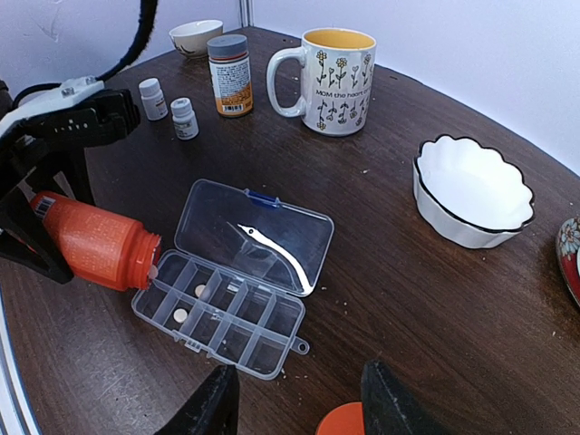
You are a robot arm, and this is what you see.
Question: Quick one: is the pill box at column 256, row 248 leftward of the tool tip? Answer yes or no.
Answer: Yes

Question: Lining up with the small white bottle at column 149, row 88 — what's the left/right and up/down move for the gripper? Use centimeters. Round it.
Answer: Needs 21 cm to the left and 10 cm up to point at the small white bottle at column 149, row 88.

Question: In the direction the gripper is pointing, how far off is the white scalloped bowl at column 472, row 195? Use centimeters. Round it.
Answer: 23 cm ahead.

Question: up/down in my cam frame to face the orange cap at column 345, row 420
Answer: That's a move down.

Question: To grab the flowered mug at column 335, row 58, do I steer left or right?
Answer: Hmm, right.

